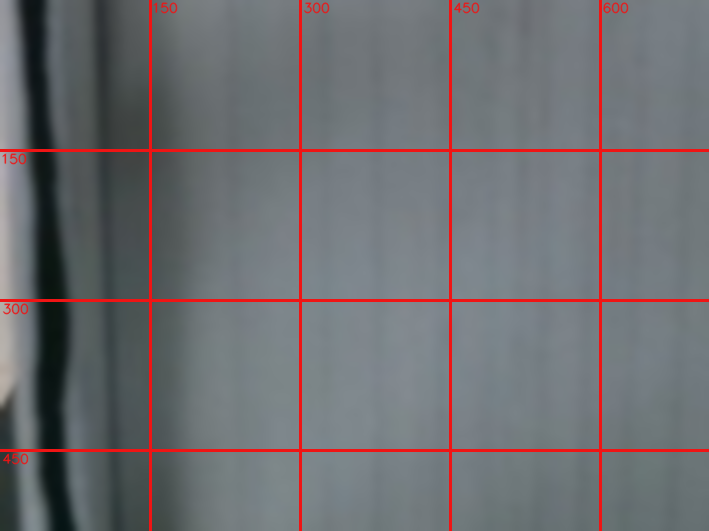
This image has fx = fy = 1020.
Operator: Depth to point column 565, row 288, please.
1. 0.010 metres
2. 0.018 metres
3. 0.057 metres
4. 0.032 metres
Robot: 3.
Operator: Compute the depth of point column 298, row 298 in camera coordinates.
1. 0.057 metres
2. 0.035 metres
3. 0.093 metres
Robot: 1.
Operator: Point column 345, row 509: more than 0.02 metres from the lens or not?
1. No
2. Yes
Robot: 2.
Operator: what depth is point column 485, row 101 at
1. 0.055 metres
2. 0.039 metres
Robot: 1.
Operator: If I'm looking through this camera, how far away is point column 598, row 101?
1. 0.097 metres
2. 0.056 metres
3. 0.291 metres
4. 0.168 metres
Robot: 2.
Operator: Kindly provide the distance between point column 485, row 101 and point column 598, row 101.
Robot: 0.006 metres.
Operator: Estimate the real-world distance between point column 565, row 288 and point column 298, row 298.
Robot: 0.015 metres.
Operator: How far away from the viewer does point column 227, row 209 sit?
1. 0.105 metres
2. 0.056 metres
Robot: 2.
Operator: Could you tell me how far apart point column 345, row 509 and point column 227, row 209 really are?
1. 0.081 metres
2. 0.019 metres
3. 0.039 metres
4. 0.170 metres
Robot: 2.
